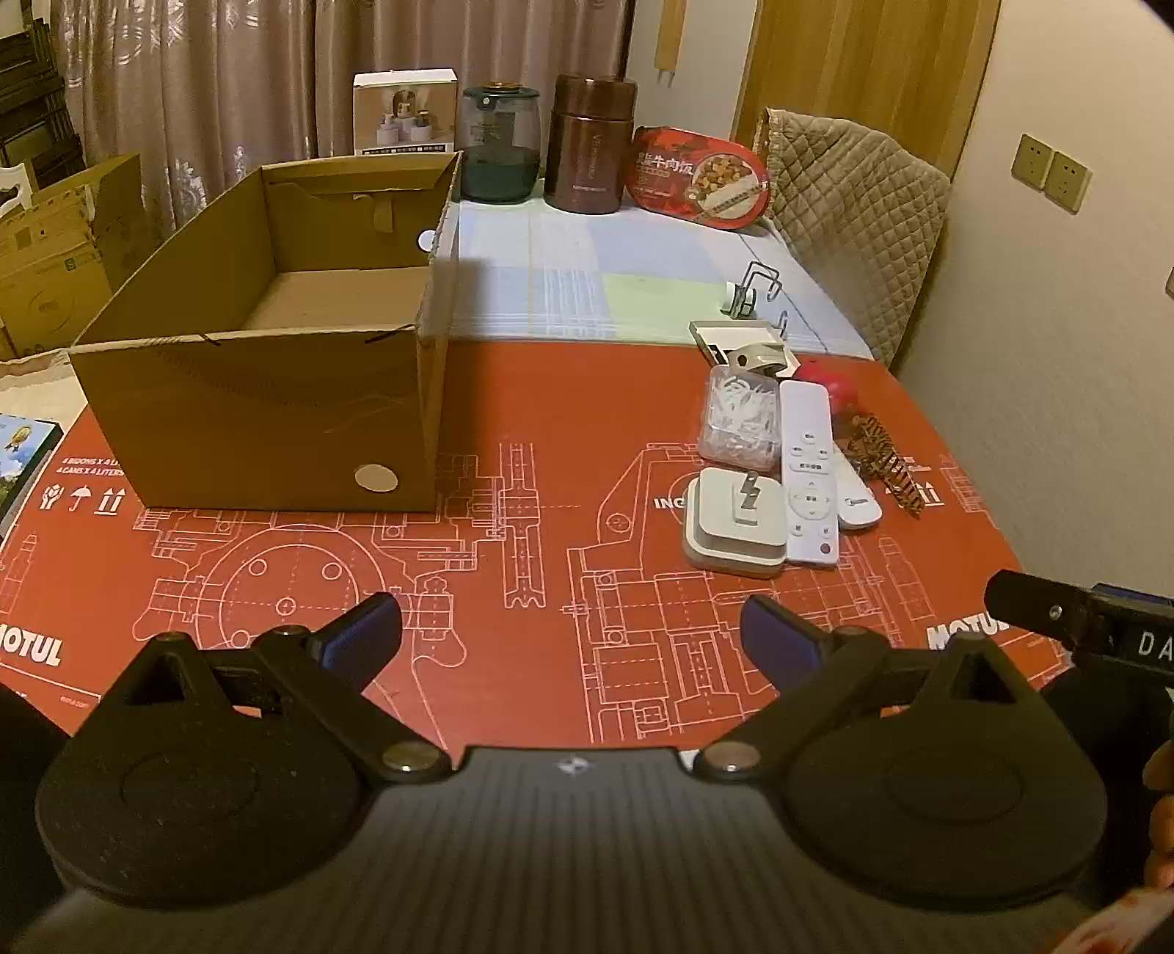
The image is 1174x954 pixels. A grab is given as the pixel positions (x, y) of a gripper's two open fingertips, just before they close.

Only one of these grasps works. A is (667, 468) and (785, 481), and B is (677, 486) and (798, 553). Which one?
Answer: B

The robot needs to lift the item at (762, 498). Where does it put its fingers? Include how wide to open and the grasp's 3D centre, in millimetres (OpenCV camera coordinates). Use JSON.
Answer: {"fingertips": [[670, 508], [794, 534]], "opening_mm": 82, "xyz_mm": [98, 34, 324]}

